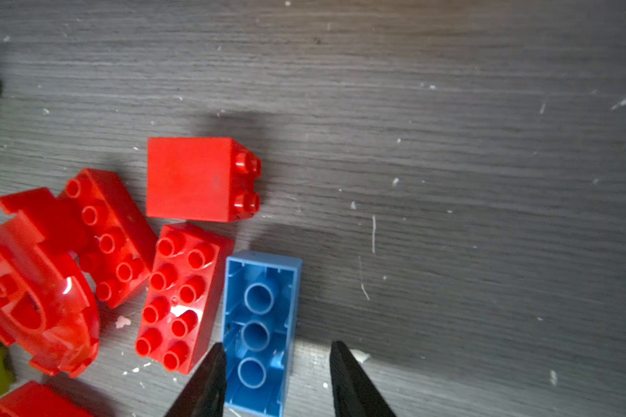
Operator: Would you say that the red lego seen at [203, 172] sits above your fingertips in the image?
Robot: Yes.
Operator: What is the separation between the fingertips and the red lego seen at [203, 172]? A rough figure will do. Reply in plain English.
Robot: The straight-line distance between the gripper tips and the red lego seen at [203, 172] is 0.07 metres.
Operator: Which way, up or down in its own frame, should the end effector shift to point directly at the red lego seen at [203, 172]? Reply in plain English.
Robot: In the gripper's frame, the vertical direction toward the red lego seen at [203, 172] is up.
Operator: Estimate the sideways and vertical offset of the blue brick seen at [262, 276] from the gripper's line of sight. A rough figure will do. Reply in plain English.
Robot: Getting the TCP in line with the blue brick takes 0.01 metres left and 0.02 metres up.
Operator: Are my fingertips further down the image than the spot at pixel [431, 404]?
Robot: No.
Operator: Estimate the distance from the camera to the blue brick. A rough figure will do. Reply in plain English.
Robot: The blue brick appears at a camera distance of 0.11 metres.
